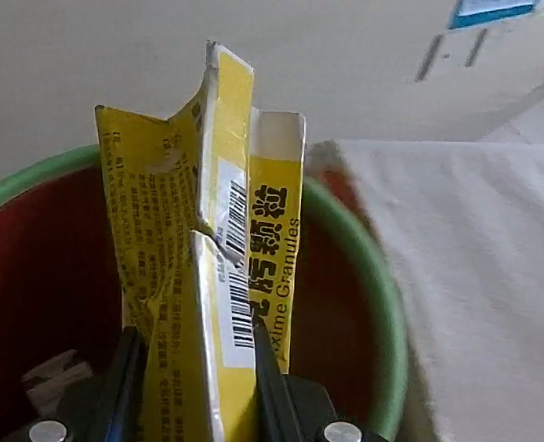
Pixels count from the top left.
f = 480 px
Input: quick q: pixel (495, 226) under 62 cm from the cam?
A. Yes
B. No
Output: A. Yes
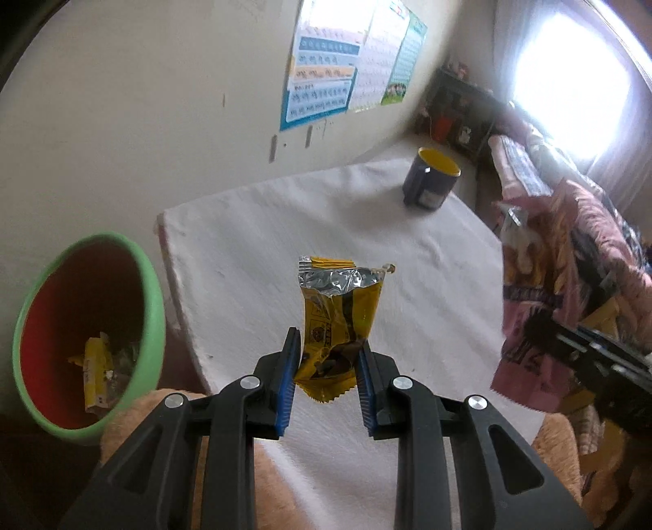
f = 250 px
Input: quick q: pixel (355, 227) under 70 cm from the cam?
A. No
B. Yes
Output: B. Yes
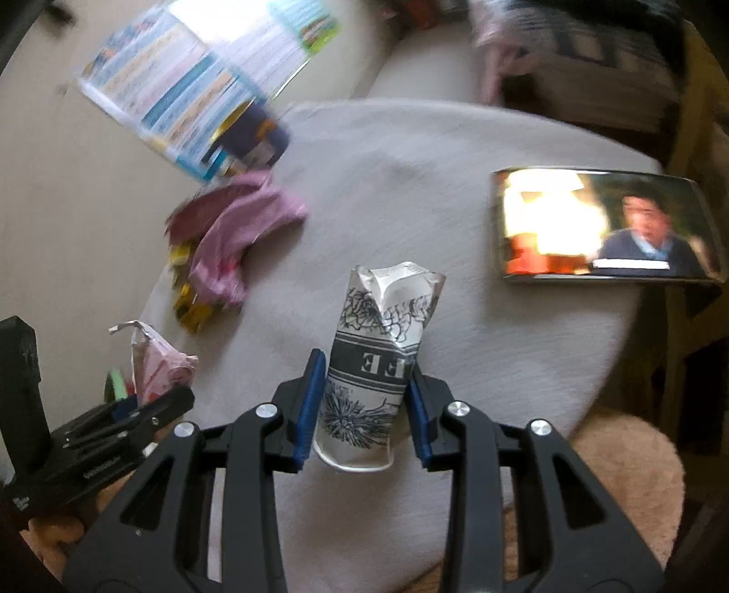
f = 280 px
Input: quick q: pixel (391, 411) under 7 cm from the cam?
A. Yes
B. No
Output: B. No
